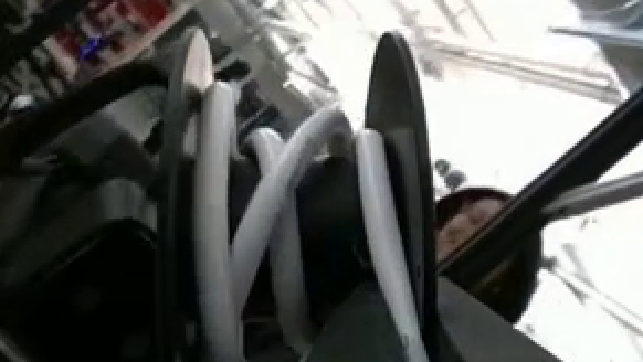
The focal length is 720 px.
From the viewpoint of this photo, point (619,151) is 28.6 inches away.
The distance between the lens and point (526,349) is 3.1 inches.
The distance from the camera to point (14,228) comes out to 9.3 inches.
In this image, the depth of point (403,166) is roughly 4.2 inches.
